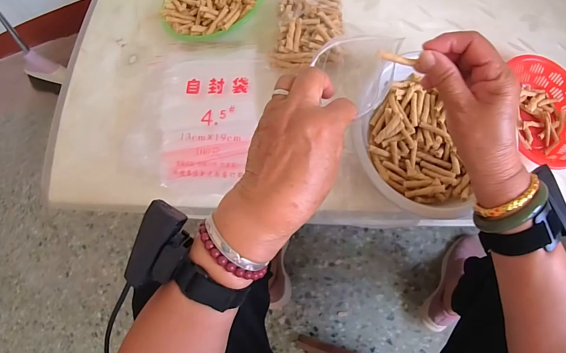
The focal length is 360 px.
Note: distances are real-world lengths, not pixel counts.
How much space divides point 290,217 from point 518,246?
188mm

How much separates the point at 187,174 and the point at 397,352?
680 millimetres

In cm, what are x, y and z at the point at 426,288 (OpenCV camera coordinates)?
(35.1, 27.8, 79.2)

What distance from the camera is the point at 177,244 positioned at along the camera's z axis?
0.863ft

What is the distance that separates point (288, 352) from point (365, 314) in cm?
21.6

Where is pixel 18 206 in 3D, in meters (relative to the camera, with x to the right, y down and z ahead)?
(-0.967, 0.094, 1.017)

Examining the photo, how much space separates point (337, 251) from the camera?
84.3 cm

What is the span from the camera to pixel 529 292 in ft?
0.760

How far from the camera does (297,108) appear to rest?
0.832ft

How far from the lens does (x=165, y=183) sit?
0.451 m

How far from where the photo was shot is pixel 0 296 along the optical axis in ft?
3.216

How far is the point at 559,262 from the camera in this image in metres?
0.222

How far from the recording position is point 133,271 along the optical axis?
0.264 meters

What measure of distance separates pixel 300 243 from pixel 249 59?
50.7cm

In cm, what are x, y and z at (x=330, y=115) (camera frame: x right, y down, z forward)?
(3.4, -4.5, 25.6)

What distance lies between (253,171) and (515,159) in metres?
0.202

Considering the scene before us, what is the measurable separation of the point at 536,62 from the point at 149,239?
52.4cm

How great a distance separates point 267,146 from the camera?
0.259 m
